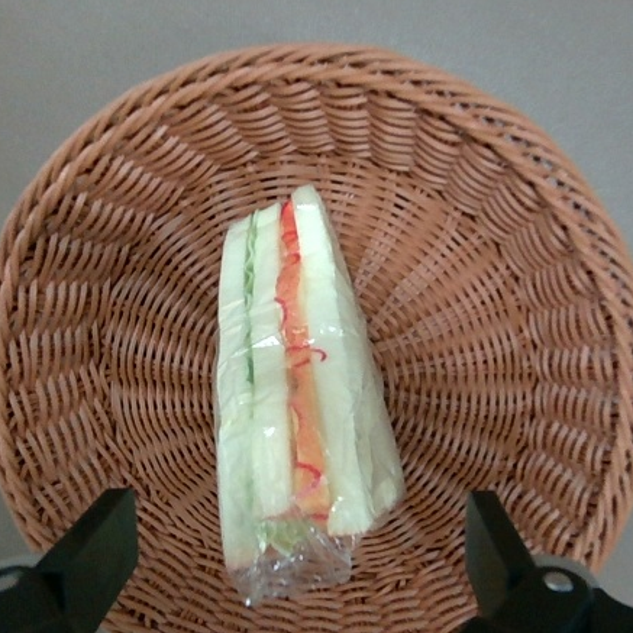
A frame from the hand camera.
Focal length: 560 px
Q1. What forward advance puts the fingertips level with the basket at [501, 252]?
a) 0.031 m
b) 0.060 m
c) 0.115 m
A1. c

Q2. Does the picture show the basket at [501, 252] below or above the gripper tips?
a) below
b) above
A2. b

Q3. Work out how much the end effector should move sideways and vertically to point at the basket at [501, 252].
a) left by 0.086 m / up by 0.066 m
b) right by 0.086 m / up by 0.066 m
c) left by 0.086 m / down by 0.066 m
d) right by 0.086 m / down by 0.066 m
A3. b

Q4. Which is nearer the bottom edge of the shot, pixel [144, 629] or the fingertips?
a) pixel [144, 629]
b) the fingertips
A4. a

